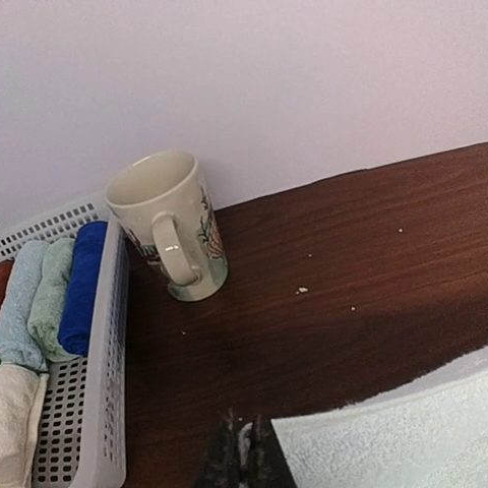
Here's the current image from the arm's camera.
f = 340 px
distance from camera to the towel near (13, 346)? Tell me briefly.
Somewhere near 0.277 m.
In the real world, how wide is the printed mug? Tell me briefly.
Best guess: 0.079 m.
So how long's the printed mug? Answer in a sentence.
It comes to about 0.155 m.
